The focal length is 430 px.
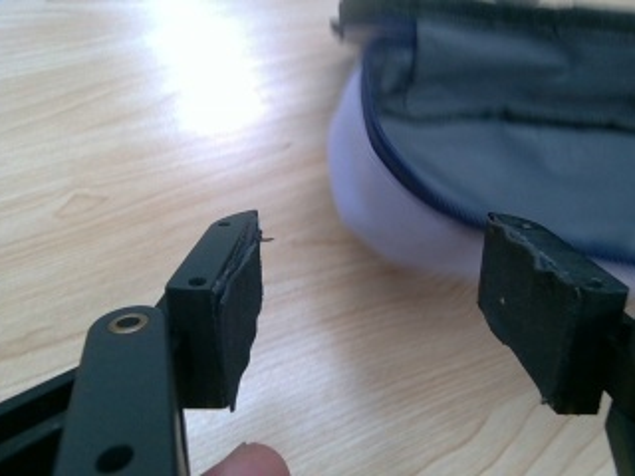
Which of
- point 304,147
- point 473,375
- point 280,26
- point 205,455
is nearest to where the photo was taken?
point 205,455

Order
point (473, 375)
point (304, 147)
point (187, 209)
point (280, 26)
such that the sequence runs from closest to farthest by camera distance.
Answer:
point (473, 375) → point (187, 209) → point (304, 147) → point (280, 26)

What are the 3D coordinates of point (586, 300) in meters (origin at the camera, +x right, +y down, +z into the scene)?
(0.045, 0.010, 0.070)

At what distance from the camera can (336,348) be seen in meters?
0.163

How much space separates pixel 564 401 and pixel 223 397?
6.0cm

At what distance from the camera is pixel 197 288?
0.070m

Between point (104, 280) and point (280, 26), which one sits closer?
point (104, 280)

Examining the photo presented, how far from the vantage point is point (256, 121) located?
9.12 inches

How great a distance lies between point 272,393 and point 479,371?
0.078m

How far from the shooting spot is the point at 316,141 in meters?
0.226

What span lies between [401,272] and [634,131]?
0.501ft

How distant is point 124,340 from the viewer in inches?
2.56

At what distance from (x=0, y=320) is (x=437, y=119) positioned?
0.210 m

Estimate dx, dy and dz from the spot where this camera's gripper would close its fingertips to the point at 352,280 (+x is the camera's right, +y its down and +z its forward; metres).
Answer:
(0.002, 0.010, 0.067)

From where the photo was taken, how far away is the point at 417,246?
0.182m

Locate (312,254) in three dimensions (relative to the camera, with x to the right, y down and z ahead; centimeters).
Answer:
(-0.2, 0.7, 18.6)

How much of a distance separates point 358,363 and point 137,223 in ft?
0.364

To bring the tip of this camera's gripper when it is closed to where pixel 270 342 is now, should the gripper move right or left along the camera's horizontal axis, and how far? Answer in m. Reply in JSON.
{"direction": "left", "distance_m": 0.030}

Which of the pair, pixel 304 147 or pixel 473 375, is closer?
pixel 473 375

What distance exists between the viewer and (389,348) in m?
0.164

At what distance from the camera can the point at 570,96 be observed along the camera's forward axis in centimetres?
21.2

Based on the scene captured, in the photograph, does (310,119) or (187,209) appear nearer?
(187,209)

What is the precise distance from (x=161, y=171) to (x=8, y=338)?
3.61 inches

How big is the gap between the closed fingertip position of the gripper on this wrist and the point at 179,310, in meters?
0.055

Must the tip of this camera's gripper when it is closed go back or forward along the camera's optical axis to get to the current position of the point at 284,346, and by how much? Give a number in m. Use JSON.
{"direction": "forward", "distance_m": 0.049}

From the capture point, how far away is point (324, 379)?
0.156m

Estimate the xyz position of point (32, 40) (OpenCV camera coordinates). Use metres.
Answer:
(-0.167, -0.116, 0.256)
